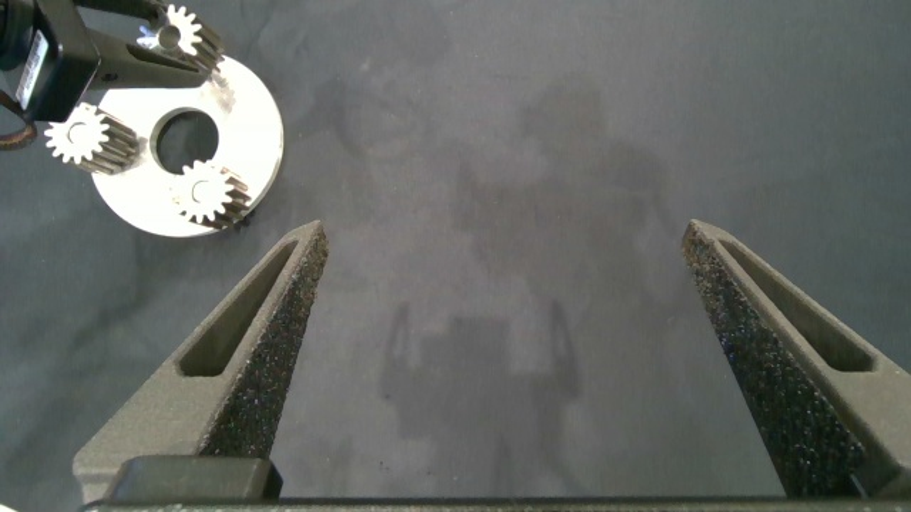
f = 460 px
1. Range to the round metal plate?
33.1 cm
